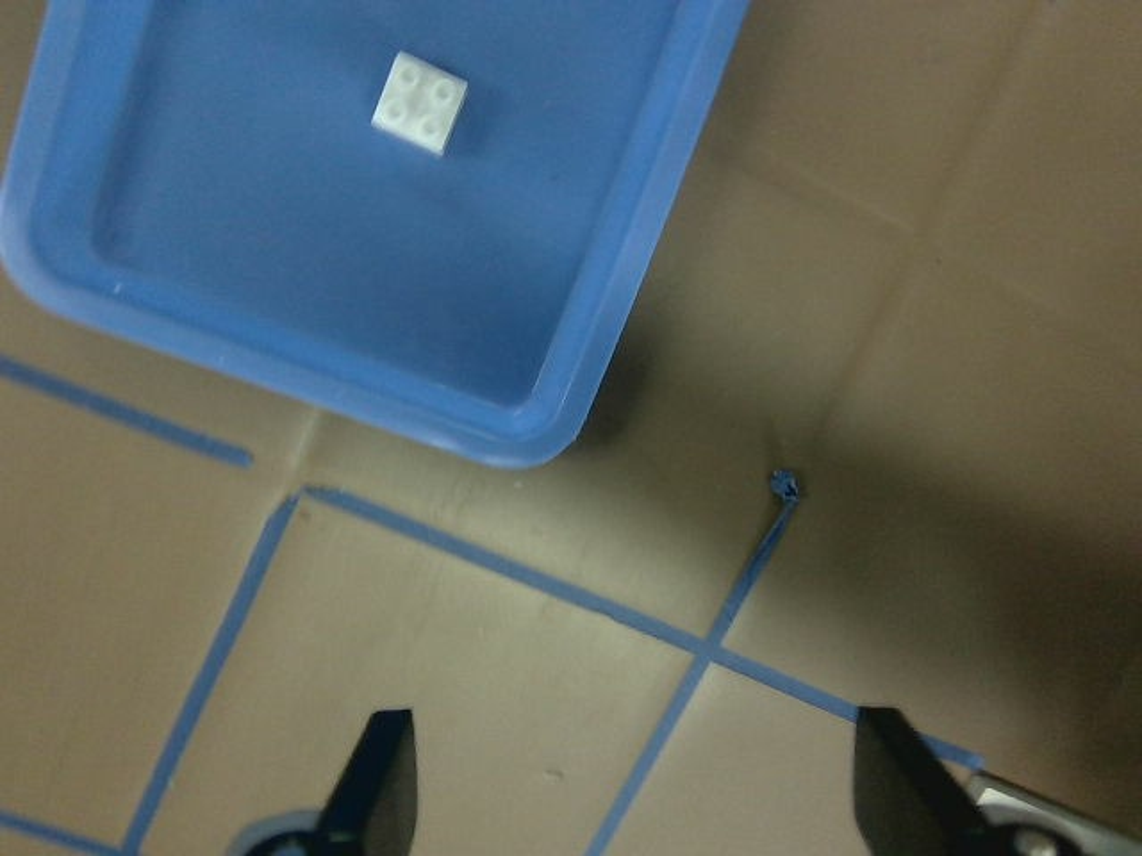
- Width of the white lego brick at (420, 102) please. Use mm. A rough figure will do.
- I'd say 35 mm.
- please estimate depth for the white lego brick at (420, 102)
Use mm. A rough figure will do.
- It's 389 mm away.
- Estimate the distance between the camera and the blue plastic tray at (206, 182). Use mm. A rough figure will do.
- Depth: 396 mm.
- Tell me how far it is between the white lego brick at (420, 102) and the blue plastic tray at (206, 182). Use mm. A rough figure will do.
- ~110 mm
